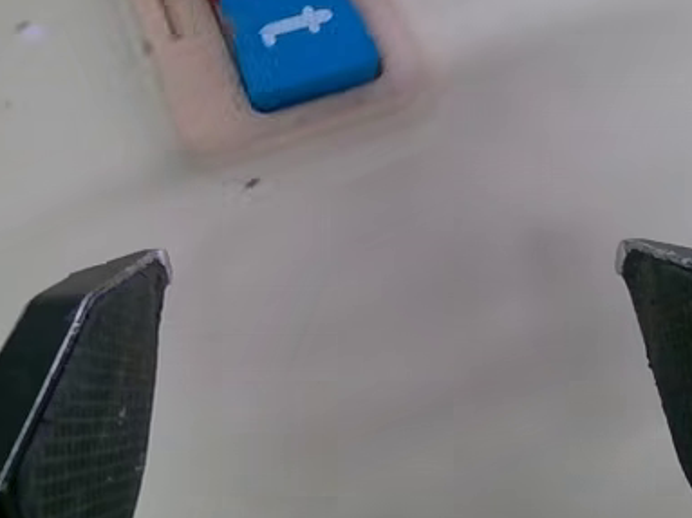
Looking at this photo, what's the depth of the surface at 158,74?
From the viewpoint of this photo, the surface at 158,74 is 168 millimetres away.
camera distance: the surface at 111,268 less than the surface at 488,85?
yes
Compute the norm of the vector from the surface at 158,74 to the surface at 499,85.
Between the surface at 158,74 and the surface at 499,85, the distance is 82 millimetres.
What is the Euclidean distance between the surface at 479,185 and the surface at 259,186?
The surface at 259,186 lies at a distance from the surface at 479,185 of about 49 millimetres.
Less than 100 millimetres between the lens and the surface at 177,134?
no
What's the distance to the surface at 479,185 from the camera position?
From the lens, the surface at 479,185 is about 160 millimetres away.
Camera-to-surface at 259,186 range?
In this image, the depth of the surface at 259,186 is roughly 159 millimetres.
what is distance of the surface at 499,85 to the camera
The surface at 499,85 sits 170 millimetres from the camera.
